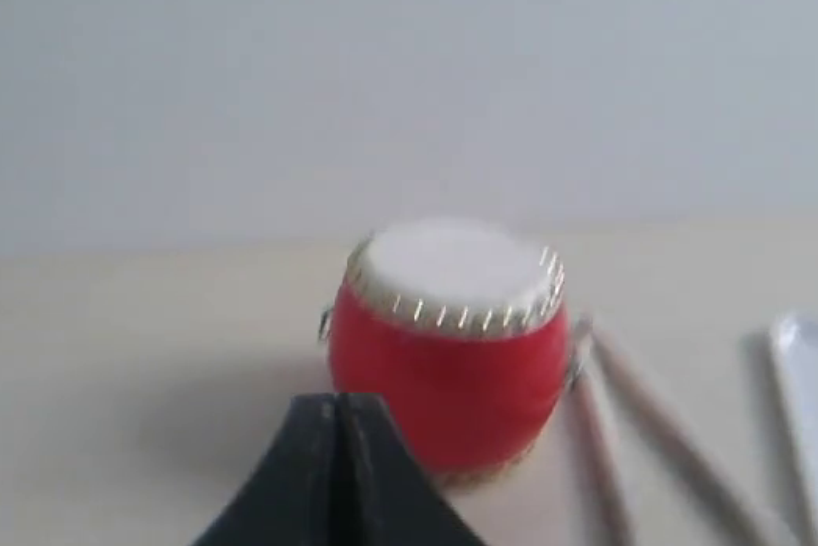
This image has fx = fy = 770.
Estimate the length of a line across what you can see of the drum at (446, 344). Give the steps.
Actual size ~ 13.7 cm
Opposite edges: (332, 307), (565, 384)
Size in pixels = sqrt((565 - 332)**2 + (384 - 307)**2) = 245 px
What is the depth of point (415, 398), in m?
0.403
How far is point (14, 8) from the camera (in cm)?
58.4
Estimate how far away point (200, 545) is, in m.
0.076
